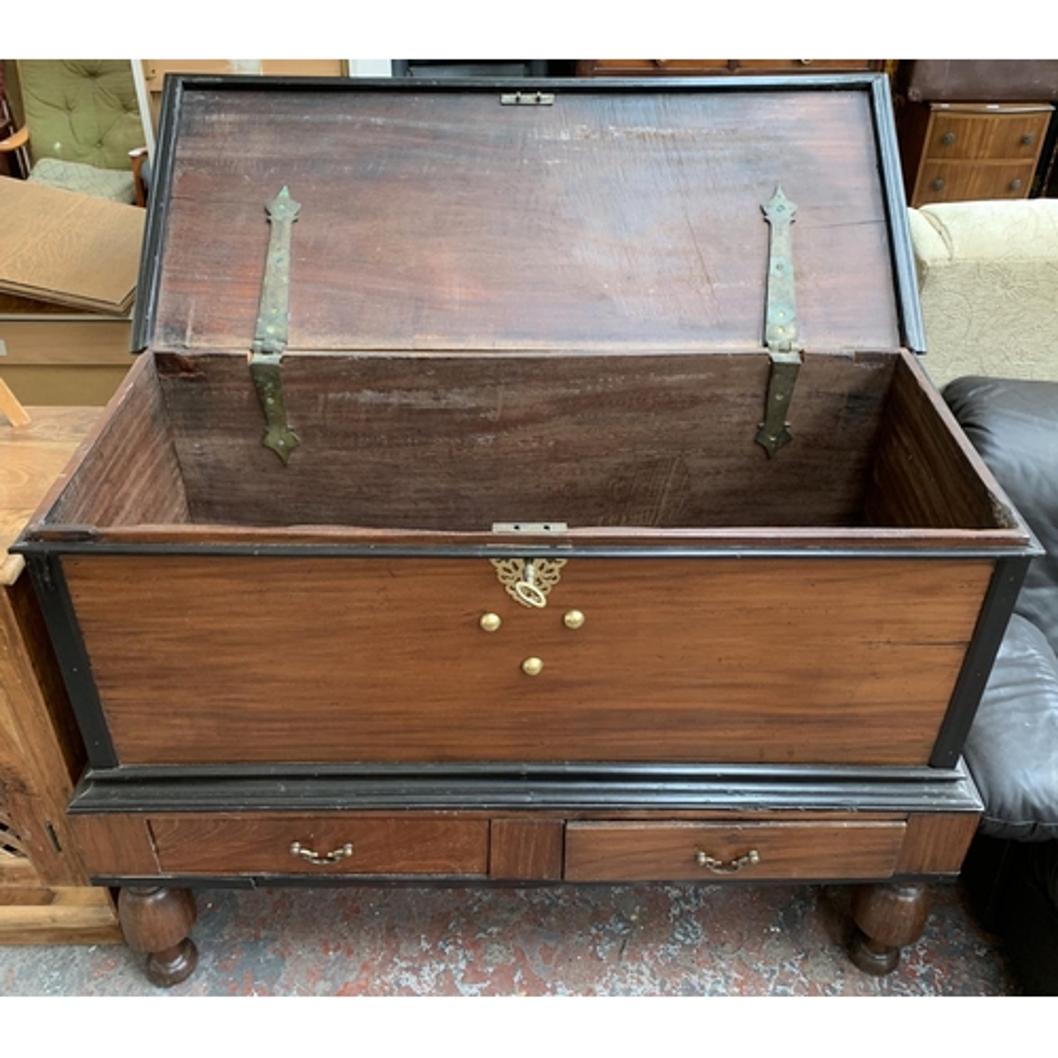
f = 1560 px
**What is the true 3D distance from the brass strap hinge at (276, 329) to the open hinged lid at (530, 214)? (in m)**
0.43 m

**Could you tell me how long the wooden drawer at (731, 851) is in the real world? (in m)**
0.46 m

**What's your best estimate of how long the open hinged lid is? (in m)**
1.13 m

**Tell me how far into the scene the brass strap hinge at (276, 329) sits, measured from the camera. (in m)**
2.31 m

